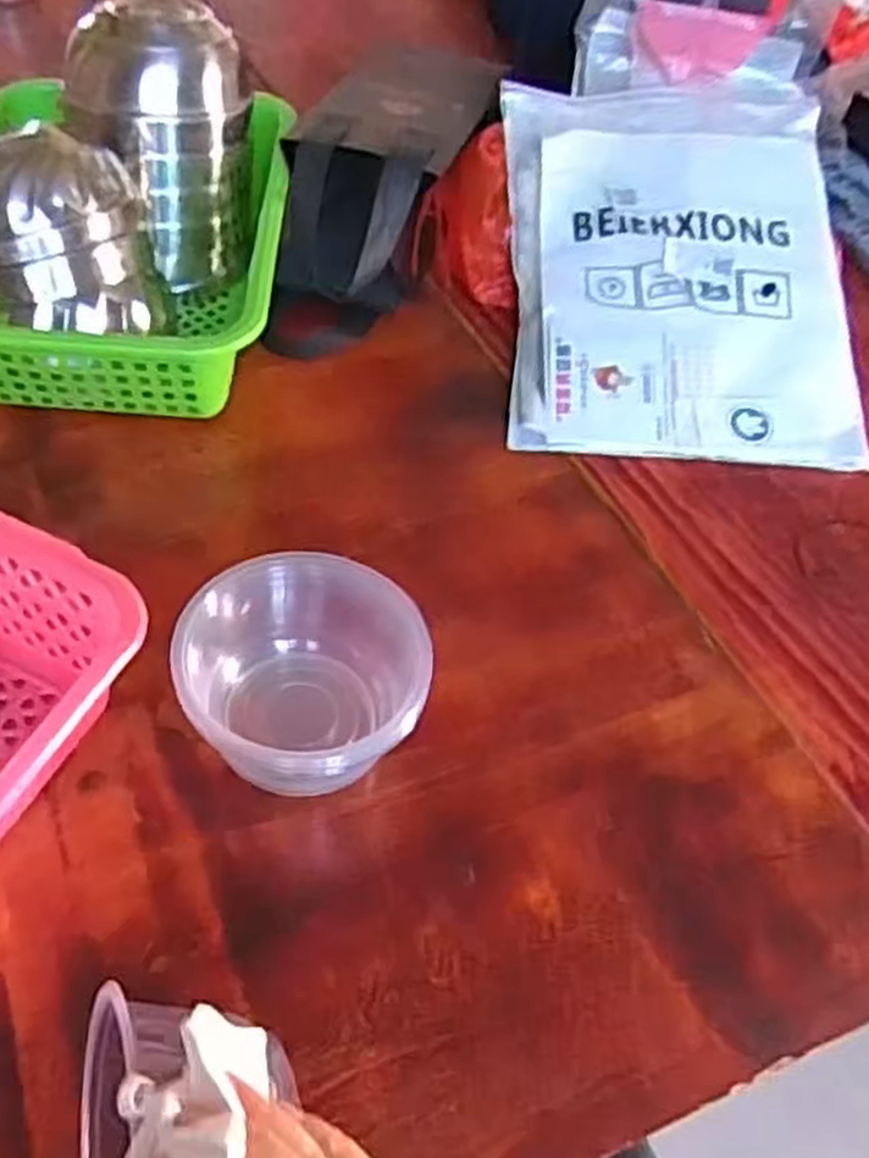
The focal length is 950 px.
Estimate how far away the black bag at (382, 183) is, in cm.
69.1
